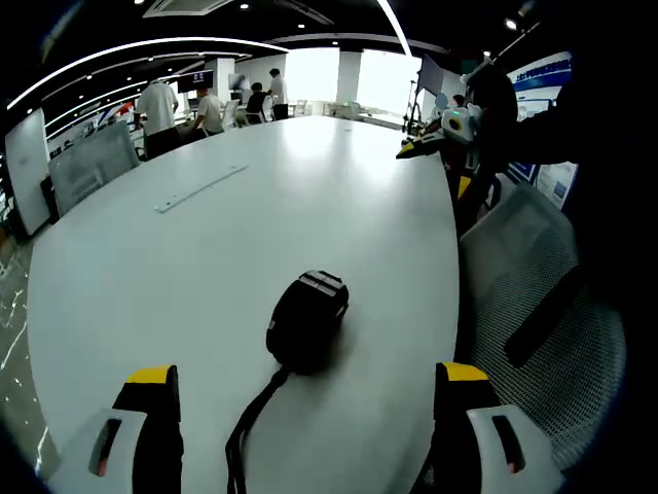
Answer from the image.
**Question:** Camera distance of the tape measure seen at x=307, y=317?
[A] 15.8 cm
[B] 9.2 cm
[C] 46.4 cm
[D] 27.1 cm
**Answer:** [A]

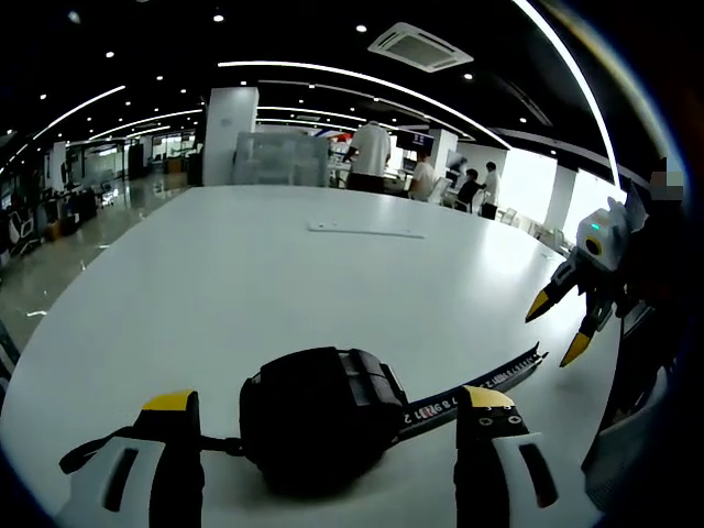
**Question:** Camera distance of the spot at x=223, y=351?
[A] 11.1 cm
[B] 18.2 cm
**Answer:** [B]

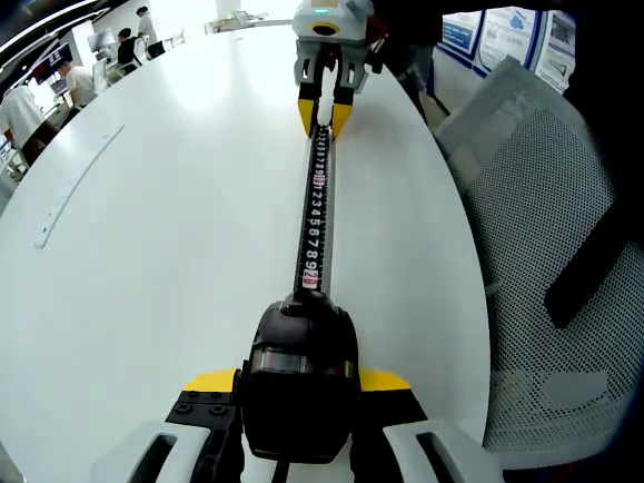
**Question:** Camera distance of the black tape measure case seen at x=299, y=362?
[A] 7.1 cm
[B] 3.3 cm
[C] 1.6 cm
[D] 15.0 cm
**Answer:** [A]

